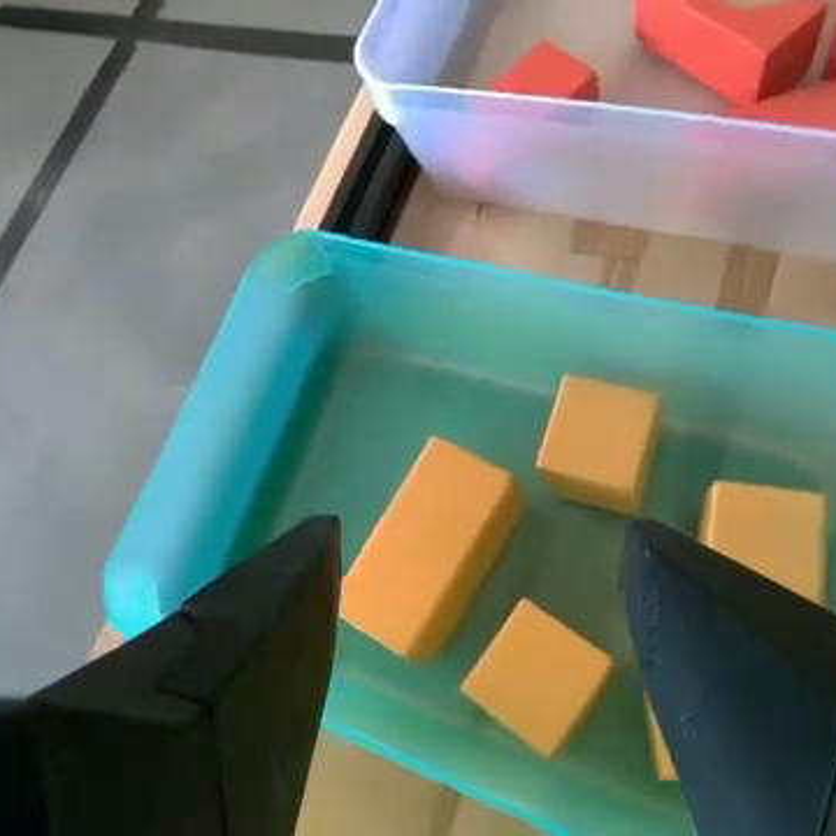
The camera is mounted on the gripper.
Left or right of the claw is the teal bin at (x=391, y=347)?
left

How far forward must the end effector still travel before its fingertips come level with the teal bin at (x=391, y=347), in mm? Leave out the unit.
168

